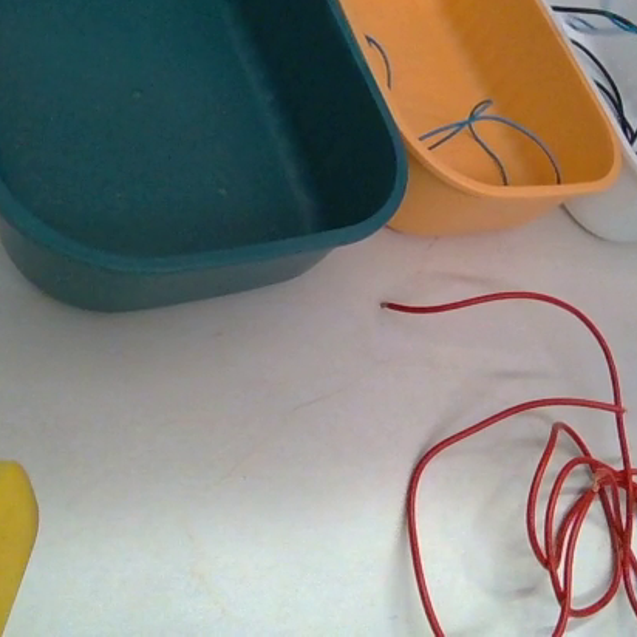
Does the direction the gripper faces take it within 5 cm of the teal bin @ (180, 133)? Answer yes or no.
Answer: No
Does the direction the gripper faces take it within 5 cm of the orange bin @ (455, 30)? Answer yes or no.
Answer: No
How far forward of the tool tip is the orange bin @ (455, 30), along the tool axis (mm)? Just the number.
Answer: 392
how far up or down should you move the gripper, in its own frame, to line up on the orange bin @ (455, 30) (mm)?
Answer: up 36
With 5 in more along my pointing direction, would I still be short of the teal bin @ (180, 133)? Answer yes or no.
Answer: Yes
